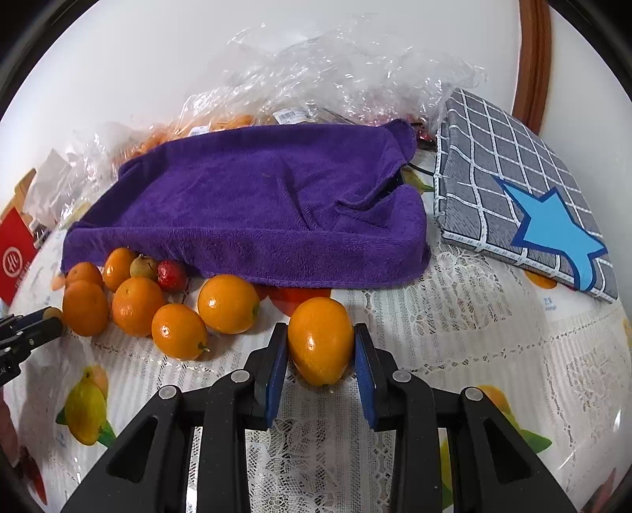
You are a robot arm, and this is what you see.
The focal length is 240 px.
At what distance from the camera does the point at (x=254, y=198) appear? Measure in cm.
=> 20.9 centimeters
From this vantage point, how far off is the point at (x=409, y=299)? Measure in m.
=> 0.142 meters
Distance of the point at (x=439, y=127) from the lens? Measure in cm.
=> 24.1 centimeters
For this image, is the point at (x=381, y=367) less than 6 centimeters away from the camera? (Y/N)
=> N
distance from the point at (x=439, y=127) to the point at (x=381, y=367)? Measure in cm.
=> 29.6 centimeters
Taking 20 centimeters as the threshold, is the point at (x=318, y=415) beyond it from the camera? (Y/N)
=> N
